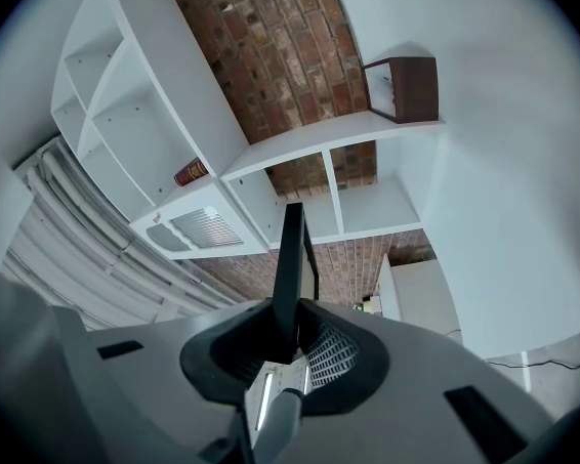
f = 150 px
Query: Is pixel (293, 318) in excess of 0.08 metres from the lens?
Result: Yes.
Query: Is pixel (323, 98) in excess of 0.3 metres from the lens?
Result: Yes.
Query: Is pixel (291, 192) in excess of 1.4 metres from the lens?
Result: No.
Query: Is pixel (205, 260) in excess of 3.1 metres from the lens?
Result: No.
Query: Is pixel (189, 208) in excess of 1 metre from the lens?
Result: No.
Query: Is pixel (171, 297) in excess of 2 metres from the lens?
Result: No.
